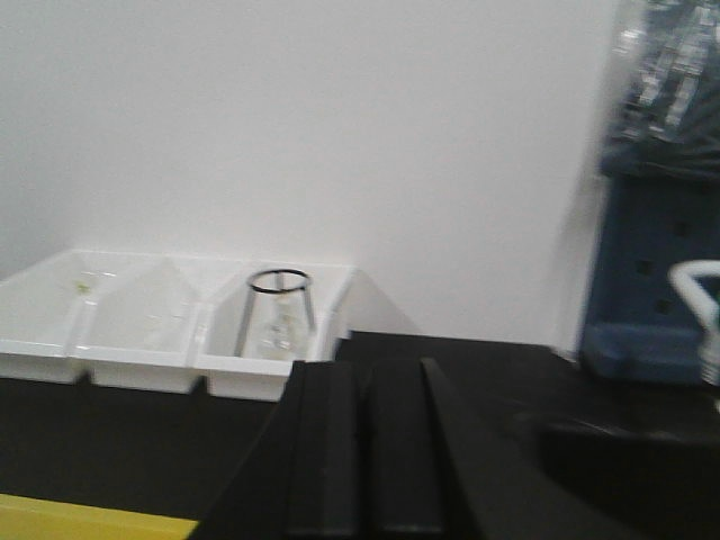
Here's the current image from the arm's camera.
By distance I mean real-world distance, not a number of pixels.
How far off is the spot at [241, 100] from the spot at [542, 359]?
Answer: 55.5 cm.
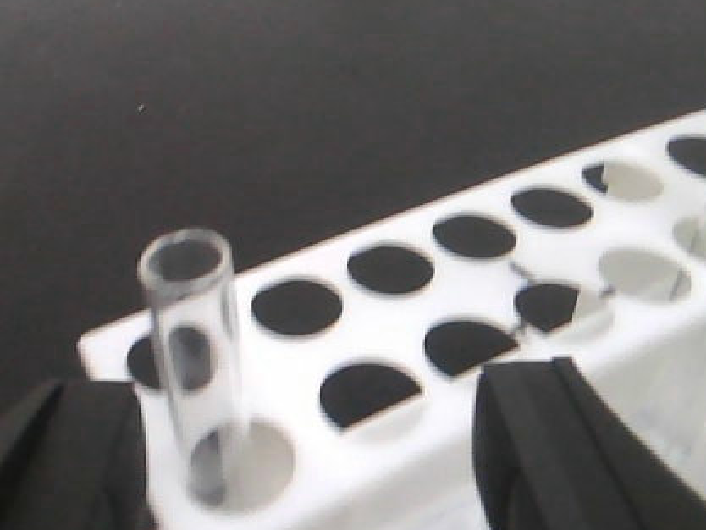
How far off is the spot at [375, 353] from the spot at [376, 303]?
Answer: 1.7 cm.
